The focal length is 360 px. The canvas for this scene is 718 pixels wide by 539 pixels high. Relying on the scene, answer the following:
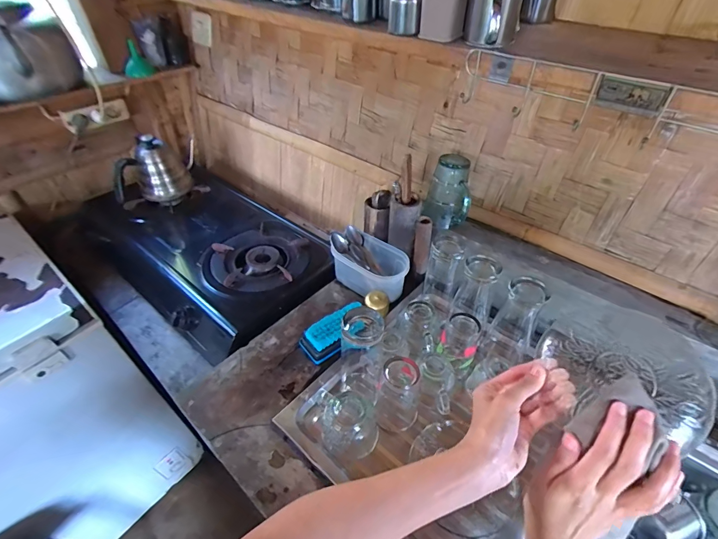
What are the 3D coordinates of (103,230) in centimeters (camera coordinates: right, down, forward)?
(-69.2, -10.6, 96.8)

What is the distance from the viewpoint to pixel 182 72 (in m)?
1.147

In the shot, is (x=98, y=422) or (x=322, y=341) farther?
(x=98, y=422)

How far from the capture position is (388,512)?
1.036 feet

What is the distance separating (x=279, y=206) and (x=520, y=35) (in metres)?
0.831

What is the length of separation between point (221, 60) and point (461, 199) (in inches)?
33.93

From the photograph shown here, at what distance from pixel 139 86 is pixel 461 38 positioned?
1013 mm

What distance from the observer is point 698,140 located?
1.564 feet

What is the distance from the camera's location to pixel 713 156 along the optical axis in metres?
0.474

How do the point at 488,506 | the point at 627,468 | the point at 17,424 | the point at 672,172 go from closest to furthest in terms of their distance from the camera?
the point at 627,468 → the point at 488,506 → the point at 672,172 → the point at 17,424

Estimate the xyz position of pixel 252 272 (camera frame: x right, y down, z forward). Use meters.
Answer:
(-0.244, 0.008, 0.823)

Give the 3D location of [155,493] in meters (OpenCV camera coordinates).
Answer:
(-0.677, 0.747, 1.189)

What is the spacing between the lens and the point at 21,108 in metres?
0.876

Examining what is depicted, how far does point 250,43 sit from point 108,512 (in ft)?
4.551

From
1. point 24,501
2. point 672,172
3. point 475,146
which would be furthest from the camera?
point 24,501

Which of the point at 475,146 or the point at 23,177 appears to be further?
the point at 23,177

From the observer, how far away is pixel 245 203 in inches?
41.67

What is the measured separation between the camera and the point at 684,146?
1.605ft

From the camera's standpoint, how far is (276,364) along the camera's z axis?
61.5cm

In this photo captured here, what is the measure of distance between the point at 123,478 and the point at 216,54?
4.176 ft

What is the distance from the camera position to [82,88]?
37.85 inches

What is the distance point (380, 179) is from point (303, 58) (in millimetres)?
349

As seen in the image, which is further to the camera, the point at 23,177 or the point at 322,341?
the point at 23,177
